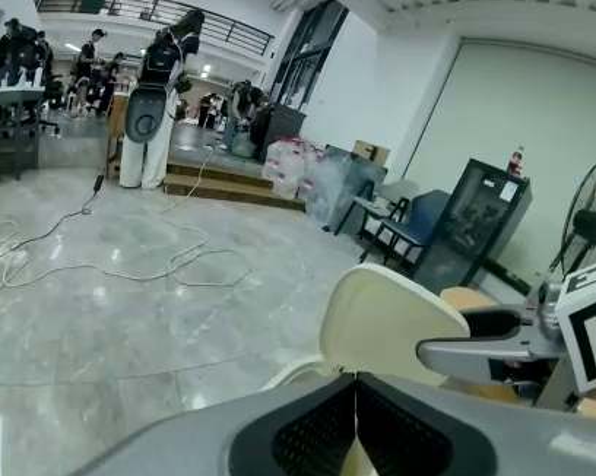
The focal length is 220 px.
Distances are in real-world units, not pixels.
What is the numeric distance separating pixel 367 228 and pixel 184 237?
1819 millimetres

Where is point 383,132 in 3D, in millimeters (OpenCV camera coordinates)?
(909, -1234, 2285)

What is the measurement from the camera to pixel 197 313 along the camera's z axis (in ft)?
2.89

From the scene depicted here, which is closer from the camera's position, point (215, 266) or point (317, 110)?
point (215, 266)

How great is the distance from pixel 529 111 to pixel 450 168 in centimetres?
91.1

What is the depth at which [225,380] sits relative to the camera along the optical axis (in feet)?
2.12

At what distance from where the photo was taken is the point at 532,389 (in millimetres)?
82

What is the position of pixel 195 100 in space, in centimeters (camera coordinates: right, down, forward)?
(-367.6, -469.1, 706.5)

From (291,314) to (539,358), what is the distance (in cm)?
100.3

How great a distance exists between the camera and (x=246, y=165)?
108.55 inches

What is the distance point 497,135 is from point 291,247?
205.7 centimetres

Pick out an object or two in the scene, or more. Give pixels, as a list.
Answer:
- lid (383, 319)

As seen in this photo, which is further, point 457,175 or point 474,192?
point 457,175

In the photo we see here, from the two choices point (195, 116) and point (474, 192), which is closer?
point (474, 192)

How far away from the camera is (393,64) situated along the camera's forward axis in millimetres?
2189

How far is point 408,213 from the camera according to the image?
1.76 meters

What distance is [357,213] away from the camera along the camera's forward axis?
7.535 ft

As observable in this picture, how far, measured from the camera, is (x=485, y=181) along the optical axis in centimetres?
95.3
